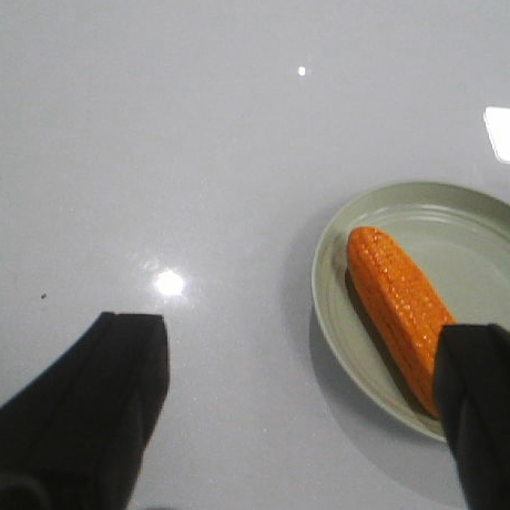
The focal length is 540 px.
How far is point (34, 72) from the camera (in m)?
0.454
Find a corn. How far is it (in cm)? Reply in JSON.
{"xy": [395, 298], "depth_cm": 32.8}
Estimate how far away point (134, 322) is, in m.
0.104
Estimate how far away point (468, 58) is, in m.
0.574
